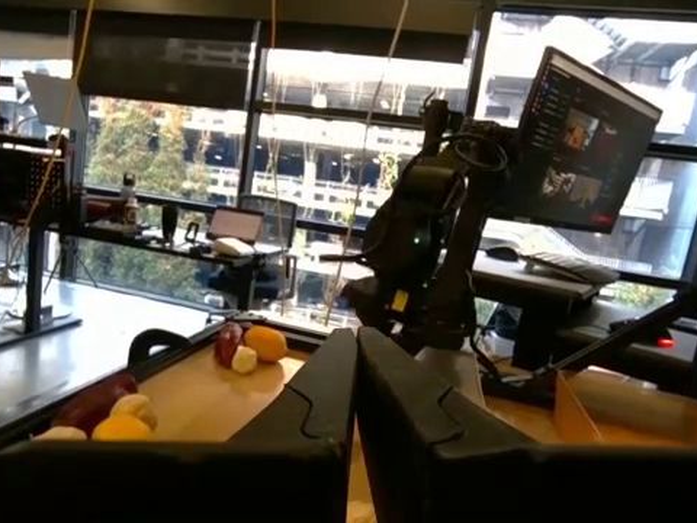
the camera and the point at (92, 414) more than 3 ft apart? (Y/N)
N.
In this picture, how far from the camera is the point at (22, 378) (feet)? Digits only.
7.3
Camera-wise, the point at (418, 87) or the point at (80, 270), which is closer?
point at (418, 87)
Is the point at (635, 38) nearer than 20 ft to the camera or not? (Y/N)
Y.
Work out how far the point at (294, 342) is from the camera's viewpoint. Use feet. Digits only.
2.6
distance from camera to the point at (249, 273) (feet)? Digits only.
7.9
